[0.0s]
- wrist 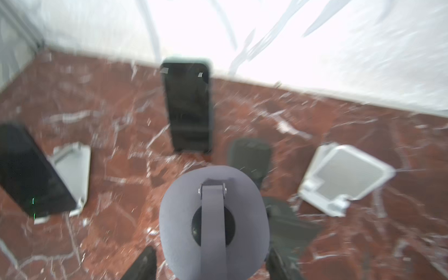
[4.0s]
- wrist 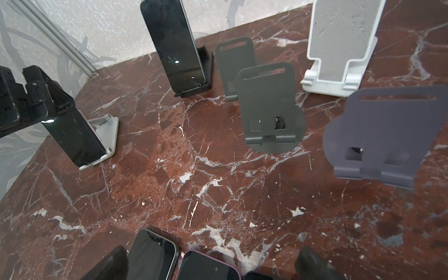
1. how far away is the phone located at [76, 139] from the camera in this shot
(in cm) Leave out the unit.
32.9
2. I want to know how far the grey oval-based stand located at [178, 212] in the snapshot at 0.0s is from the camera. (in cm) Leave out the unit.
13.7
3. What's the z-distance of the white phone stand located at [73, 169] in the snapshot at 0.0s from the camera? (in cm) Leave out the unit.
31.2
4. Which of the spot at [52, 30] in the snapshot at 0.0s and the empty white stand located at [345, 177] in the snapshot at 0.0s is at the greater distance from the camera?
spot at [52, 30] in the snapshot at 0.0s
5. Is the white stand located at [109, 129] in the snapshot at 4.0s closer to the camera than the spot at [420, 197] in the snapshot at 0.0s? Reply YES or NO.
NO.
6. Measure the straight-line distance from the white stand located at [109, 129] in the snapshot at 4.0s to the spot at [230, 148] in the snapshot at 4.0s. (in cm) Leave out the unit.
29.8
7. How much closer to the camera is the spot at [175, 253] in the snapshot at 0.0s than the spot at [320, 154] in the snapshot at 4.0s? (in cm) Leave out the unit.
10.0
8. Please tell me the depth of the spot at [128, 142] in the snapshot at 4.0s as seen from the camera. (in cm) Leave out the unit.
37.2
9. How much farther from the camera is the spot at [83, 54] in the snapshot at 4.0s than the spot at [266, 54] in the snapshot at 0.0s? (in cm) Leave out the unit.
24.4
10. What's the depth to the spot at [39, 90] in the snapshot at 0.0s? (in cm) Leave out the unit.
42.0
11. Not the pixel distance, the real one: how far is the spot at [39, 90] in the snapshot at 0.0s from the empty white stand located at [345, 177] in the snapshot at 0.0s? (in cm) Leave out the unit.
65.7
